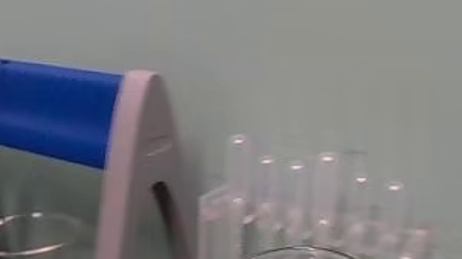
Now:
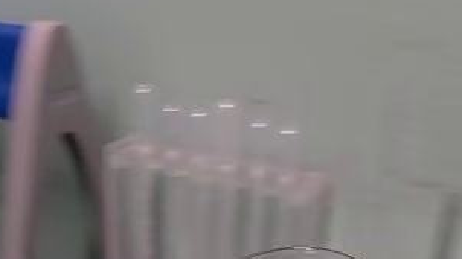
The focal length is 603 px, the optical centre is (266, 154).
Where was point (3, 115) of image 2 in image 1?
[100, 162]
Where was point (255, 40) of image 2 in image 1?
[353, 89]
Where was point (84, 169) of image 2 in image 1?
[173, 219]
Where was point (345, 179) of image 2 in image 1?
[448, 235]
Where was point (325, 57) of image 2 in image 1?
[428, 107]
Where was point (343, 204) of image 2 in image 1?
out of view
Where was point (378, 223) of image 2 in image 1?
out of view
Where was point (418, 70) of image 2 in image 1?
out of view
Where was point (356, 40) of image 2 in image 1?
out of view
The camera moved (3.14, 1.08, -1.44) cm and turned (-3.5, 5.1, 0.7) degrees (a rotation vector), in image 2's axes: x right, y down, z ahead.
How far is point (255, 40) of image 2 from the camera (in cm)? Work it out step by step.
Match in image 1: (353, 89)
Lens distortion: small
Without the rotation = (353, 89) rotated by (3.5, -5.1, -0.7) degrees = (298, 51)
Shift in x = 298 − 255 = 43 px
Pixels from centre = 298 − 266 = 32 px
Depth = (focal length × move right − pixels from centre × move ahead) / shift = (603 × 3.14 − 32 × (-1.44)) / 43 = (1893.42 − (-46.08)) / 43 = 1939.5 / 43 = 45.1 cm
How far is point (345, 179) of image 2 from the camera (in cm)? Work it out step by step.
Match in image 1: (448, 235)
Lens distortion: small
Without the rotation = (448, 235) rotated by (3.5, -5.1, -0.7) degrees = (391, 195)
Shift in x = 391 − 345 = 46 px
Pixels from centre = 391 − 266 = 125 px
Depth = (focal length × move right − pixels from centre × move ahead) / shift = (603 × 3.14 − 125 × (-1.44)) / 46 = (1893.42 − (-180)) / 46 = 2073.42 / 46 = 45.1 cm
